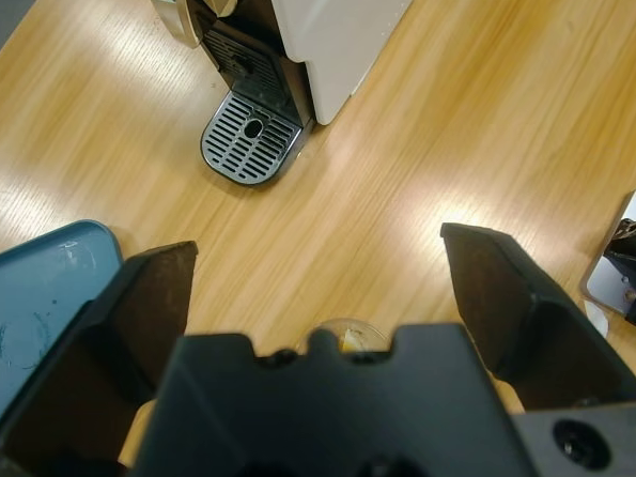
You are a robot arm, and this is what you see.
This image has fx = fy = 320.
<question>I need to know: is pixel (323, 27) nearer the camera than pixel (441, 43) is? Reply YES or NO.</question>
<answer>YES.</answer>
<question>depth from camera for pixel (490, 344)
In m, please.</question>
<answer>0.09 metres.</answer>
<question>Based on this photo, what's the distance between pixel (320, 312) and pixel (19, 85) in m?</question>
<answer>0.44 metres.</answer>
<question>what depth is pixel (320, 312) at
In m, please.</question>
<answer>0.29 metres.</answer>
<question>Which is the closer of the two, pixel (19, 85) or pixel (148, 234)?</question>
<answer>Pixel (148, 234).</answer>
